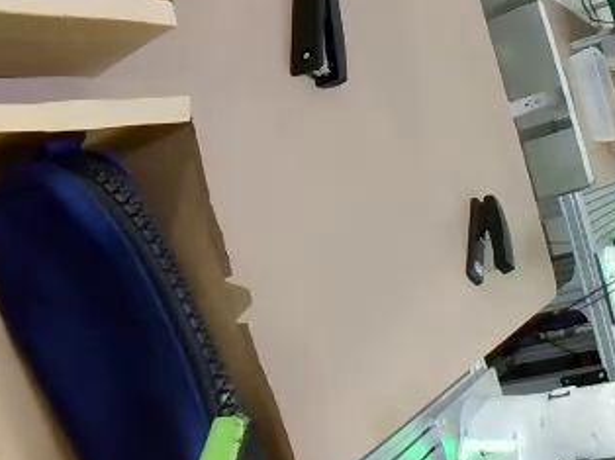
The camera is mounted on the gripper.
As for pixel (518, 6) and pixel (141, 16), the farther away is pixel (518, 6).
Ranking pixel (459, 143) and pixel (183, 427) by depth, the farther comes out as pixel (459, 143).
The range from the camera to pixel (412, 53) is 867 mm.
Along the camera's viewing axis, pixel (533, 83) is 2088 mm out.
